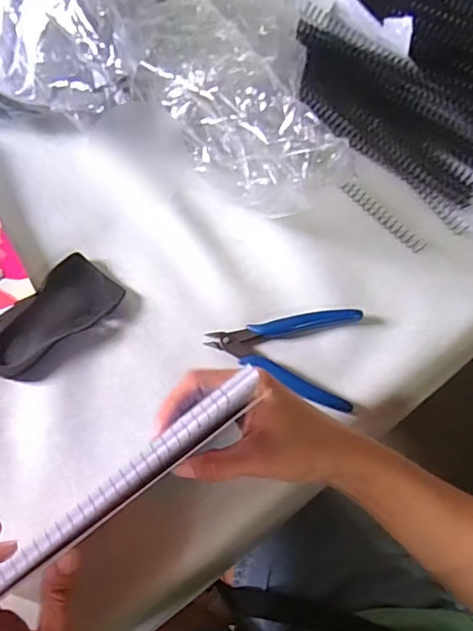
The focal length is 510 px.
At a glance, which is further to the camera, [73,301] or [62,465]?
[73,301]

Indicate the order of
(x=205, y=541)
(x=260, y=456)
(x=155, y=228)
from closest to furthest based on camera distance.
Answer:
(x=260, y=456) < (x=205, y=541) < (x=155, y=228)

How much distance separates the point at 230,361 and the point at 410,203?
0.218 metres

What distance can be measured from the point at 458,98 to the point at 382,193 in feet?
0.346

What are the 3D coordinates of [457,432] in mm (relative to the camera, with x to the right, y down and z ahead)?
(491, 268, 1180)

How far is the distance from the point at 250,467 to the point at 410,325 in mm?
206

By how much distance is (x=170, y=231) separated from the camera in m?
0.465

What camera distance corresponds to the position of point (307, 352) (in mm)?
421

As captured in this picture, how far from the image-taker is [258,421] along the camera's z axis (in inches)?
12.22

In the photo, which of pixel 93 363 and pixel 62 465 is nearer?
pixel 62 465

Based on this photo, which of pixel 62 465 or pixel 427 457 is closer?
pixel 62 465

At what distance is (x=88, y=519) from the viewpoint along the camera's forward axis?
0.222 metres

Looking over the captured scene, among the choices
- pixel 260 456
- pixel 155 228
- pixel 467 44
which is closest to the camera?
pixel 260 456

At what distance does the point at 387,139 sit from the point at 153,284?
9.97 inches

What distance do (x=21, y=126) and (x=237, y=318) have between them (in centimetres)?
29.1

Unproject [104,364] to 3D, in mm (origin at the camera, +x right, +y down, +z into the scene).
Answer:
(-107, 40, 404)

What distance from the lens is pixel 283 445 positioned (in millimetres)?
308

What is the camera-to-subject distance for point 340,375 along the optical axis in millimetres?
415

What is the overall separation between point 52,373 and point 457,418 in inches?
40.93

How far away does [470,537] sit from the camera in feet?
1.011

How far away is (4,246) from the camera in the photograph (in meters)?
0.419

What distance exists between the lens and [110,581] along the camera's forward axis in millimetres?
318

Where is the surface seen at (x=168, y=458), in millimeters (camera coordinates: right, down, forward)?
(-34, 71, 242)
